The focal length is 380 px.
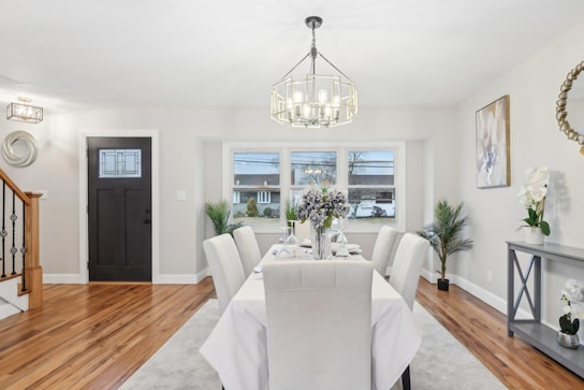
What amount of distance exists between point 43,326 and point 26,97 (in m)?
2.87

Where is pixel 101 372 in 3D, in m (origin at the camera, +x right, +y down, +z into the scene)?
(-1.31, 1.22, 2.66)

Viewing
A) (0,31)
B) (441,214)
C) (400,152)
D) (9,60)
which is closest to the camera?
(0,31)

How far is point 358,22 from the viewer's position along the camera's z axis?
275 cm

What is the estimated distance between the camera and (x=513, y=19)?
269 cm

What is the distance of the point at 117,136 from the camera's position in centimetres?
546

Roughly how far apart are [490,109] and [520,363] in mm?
2706

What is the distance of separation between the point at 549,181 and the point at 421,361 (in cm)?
185

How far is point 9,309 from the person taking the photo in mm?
3978

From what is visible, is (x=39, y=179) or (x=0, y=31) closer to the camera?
(x=0, y=31)

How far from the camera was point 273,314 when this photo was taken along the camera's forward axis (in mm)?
1624

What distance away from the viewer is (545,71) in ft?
10.3

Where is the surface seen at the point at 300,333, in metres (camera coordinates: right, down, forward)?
(0.04, 0.60, 1.63)

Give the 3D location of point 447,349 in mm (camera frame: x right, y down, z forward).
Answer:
(1213, 1206, 2877)

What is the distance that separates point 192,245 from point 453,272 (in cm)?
366

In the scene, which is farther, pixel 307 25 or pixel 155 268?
pixel 155 268

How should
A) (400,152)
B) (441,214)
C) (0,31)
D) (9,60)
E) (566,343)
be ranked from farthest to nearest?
(400,152) → (441,214) → (9,60) → (0,31) → (566,343)

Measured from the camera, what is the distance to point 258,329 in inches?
73.8

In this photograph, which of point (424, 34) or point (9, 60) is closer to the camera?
point (424, 34)

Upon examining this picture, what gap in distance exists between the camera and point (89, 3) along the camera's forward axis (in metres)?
2.60

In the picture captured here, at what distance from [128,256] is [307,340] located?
4506mm

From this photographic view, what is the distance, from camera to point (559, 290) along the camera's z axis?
9.69 feet

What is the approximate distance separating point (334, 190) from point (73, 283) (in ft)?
15.3
